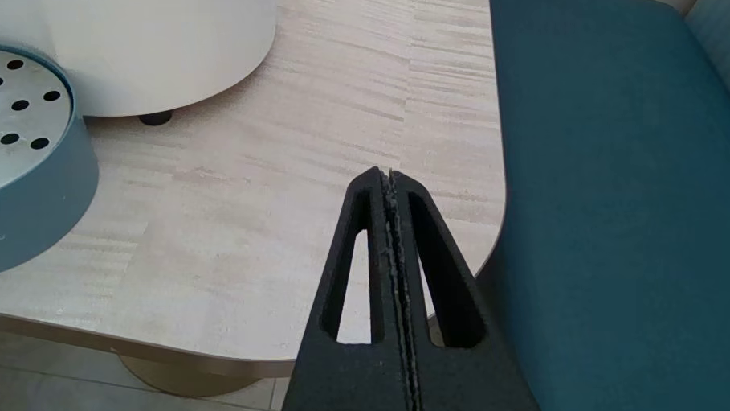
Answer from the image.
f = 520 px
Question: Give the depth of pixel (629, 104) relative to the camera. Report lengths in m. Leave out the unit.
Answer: 0.926

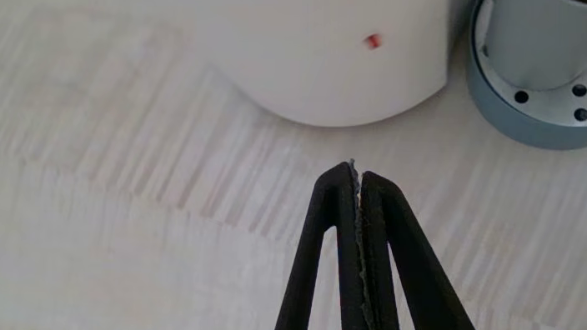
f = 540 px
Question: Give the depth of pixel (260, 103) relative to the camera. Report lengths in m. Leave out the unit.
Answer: 0.390

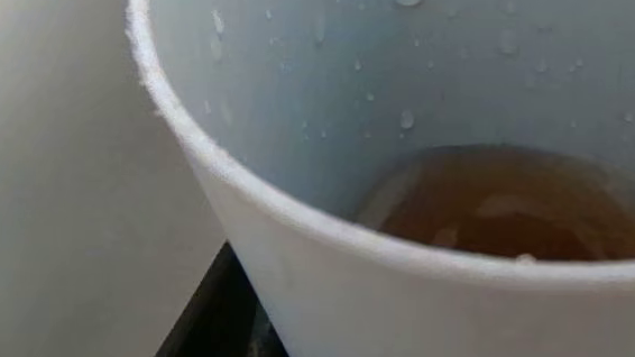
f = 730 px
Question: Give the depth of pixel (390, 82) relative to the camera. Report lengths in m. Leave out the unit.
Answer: 0.118

